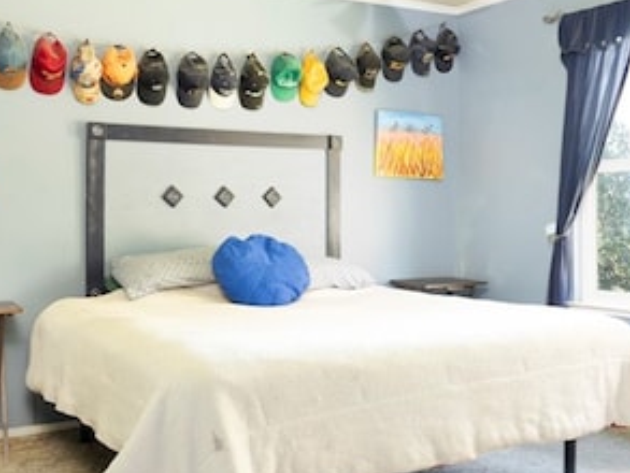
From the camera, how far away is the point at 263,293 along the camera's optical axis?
149 inches

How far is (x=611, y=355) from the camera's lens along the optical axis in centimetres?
309

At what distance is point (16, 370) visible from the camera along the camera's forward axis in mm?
4025

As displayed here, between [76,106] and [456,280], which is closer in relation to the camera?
[76,106]

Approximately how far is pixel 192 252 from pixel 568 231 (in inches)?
82.9

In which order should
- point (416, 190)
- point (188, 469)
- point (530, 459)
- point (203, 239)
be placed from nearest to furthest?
1. point (188, 469)
2. point (530, 459)
3. point (203, 239)
4. point (416, 190)

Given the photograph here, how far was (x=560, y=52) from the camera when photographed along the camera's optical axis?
183 inches

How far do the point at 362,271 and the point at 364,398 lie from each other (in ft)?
6.61

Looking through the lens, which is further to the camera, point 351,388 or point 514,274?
point 514,274

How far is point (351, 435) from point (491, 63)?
332 centimetres

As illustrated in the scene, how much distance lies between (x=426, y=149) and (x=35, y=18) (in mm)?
2492

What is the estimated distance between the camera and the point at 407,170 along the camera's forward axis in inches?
204

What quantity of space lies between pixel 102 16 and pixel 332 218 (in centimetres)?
172

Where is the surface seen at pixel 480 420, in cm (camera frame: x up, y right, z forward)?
(-63, 57, 275)

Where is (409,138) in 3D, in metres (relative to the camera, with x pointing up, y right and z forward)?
(0.62, 0.61, 5.18)

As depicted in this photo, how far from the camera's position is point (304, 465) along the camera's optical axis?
2.39 m

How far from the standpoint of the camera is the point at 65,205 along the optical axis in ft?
13.5

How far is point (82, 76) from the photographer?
4082mm

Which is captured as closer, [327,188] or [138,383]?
[138,383]

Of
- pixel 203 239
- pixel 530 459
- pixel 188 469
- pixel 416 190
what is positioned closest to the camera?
pixel 188 469

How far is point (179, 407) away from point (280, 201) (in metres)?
2.53

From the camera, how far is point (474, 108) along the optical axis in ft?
17.3

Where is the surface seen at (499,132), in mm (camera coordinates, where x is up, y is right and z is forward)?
(653, 1165, 5088)
